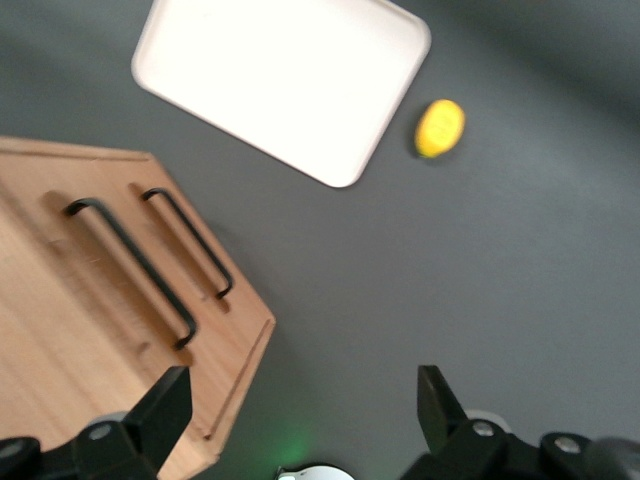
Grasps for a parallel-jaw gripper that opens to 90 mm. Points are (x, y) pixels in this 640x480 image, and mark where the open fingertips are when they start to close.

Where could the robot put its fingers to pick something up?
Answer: [[412, 123], [459, 138]]

